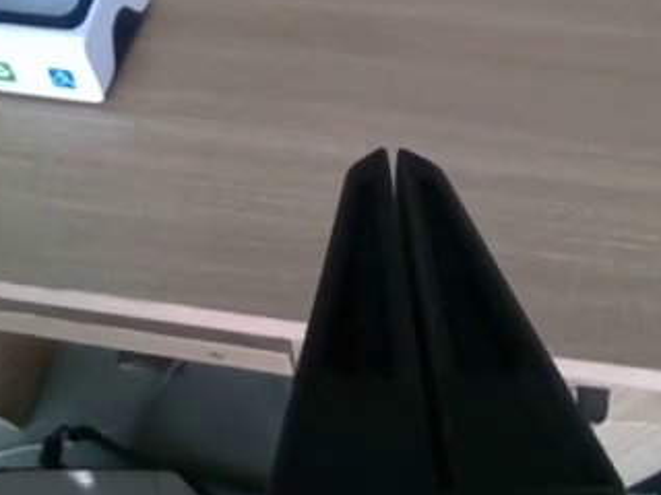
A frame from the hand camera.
[INFO] the scanner at (52, 7) depth value: 44.4 centimeters
[INFO] point-to-point distance pixel (63, 176)–the scanner at (52, 7): 11.4 centimeters
[INFO] pixel (114, 172) range from camera: 44.9 centimeters
[INFO] pixel (209, 42) depth from viewpoint: 50.4 centimeters
[INFO] pixel (573, 331) depth (from camera): 39.0 centimeters
